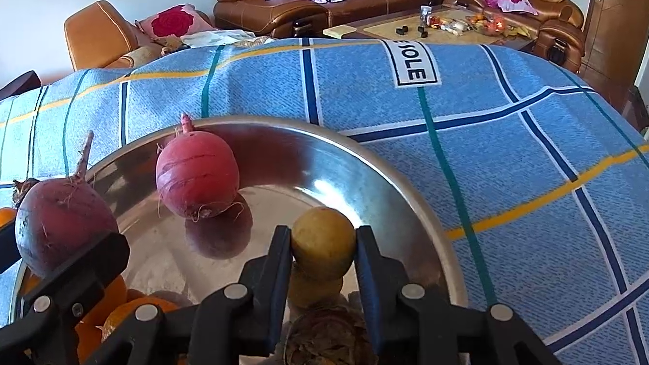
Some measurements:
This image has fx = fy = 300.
Accounting for perspective, the smaller of the yellow-green fruit seen at (323,234) and the pink radish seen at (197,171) is the yellow-green fruit.
compared to the yellow-green fruit seen at (323,234), the pink radish is more to the left in this shot.
In distance from the camera, the steel bowl seen at (294,166) compared with the yellow-green fruit seen at (323,234) is farther.
the on-screen vertical direction for getting the yellow-green fruit seen at (323,234) to the steel bowl seen at (294,166) is up
the on-screen vertical direction for getting the pink radish to the yellow-green fruit seen at (323,234) is down
